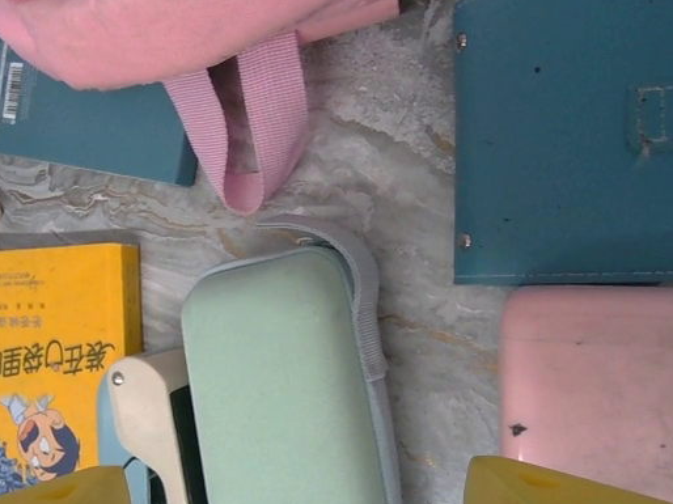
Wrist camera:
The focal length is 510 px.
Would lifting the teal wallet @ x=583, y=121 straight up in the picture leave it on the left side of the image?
no
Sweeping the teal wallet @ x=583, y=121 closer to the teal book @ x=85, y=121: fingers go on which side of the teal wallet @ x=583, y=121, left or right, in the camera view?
right
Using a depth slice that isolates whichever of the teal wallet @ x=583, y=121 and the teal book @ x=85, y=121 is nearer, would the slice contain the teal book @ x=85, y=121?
no
